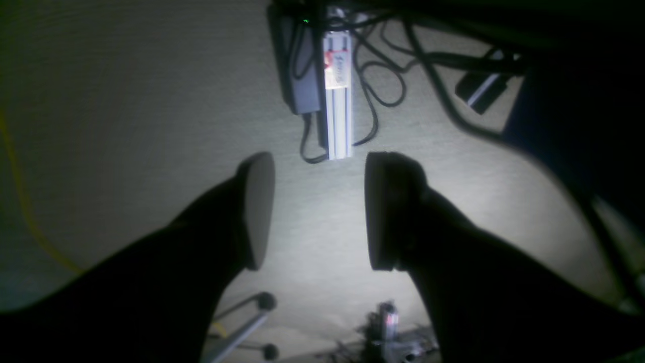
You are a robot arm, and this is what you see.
What depth does the camera see the metal rail at pixel (336, 101) at? (Unit: inches) Digits only.
=> 24.1
